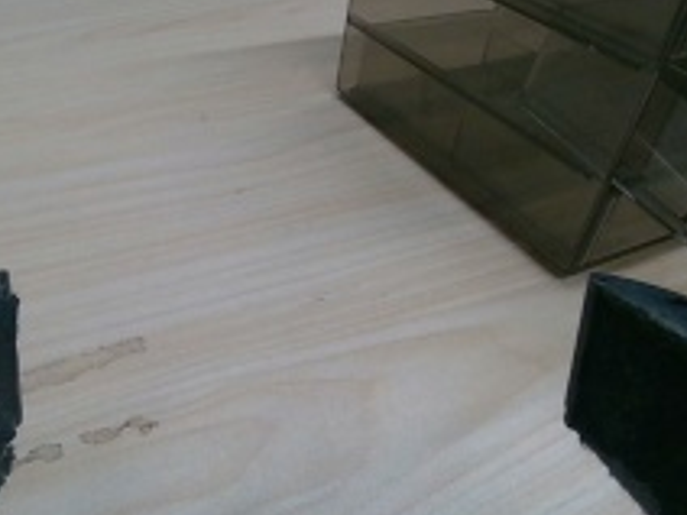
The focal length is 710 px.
Query: I want to know how far pixel (672,79) is from the camera.
Result: ~0.206 m
Query: Please compare pixel (458,319) and pixel (34,484) and say which is nearer to the camera.
Result: pixel (34,484)
Query: Which would the camera see as farther away: pixel (66,390) or pixel (228,98)?
Result: pixel (228,98)
